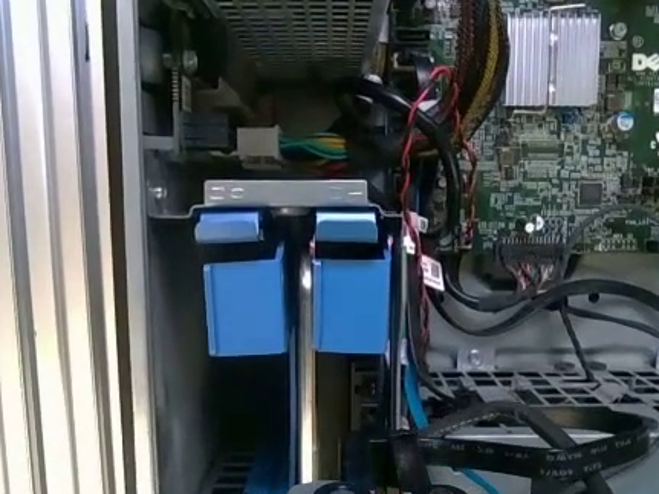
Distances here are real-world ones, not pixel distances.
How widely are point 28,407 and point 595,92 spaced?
1.096ft

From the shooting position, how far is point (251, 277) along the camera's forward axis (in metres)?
0.165

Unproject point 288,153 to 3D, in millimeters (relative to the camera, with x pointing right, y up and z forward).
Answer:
(-15, 34, 226)

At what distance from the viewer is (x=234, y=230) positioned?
0.524 feet

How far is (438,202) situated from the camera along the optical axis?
26.6 centimetres

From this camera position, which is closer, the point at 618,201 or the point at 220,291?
the point at 220,291

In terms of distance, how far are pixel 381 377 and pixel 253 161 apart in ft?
0.296

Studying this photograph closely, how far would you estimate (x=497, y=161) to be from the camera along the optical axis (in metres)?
0.299

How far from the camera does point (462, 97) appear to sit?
0.237 metres

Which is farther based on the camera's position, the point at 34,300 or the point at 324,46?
the point at 34,300

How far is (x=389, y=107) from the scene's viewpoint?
227 mm

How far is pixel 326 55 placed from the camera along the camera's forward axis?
0.237 meters

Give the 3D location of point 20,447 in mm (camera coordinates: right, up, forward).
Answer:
(-169, -110, 324)

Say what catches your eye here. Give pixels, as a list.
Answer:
- flat black wire [542,462]

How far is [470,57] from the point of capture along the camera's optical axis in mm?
231

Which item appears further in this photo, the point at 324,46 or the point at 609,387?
the point at 609,387

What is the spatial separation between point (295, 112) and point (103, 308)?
145 mm

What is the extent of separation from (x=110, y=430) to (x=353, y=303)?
0.219m
